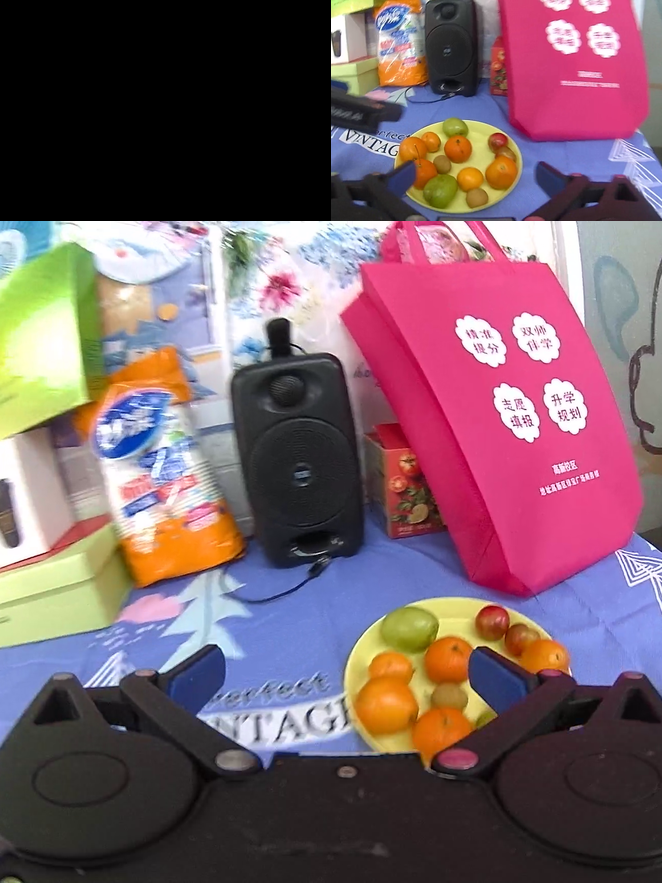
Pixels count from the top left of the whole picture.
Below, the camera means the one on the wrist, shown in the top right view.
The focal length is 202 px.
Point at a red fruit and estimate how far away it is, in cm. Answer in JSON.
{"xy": [497, 141], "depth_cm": 31.4}
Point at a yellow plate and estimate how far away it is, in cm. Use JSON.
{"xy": [485, 155], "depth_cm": 32.0}
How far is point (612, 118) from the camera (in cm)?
32.6
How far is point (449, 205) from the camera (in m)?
0.238
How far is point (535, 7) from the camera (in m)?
0.351
